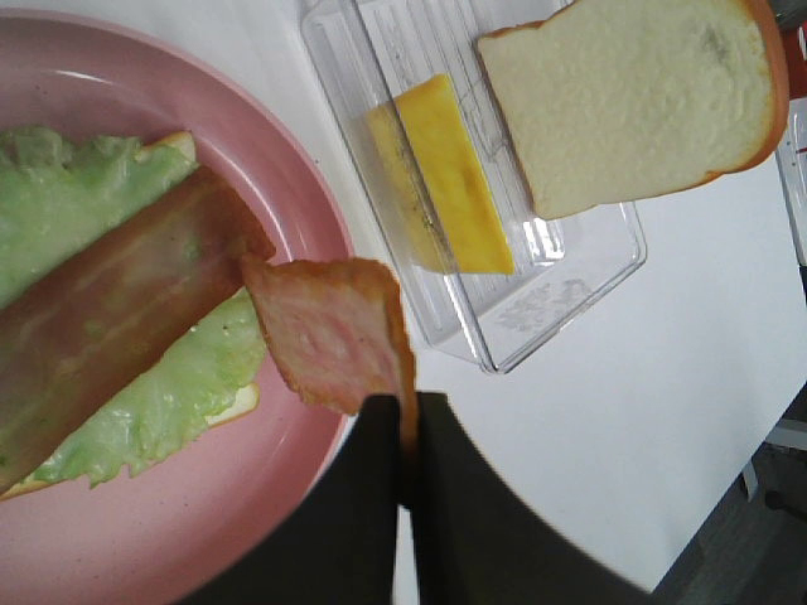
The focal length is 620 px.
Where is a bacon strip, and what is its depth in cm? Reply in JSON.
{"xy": [96, 322], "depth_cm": 20.3}
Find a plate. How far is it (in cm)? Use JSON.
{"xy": [144, 538], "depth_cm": 23.3}
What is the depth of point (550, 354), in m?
0.379
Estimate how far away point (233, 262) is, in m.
0.227
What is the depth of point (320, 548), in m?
0.069
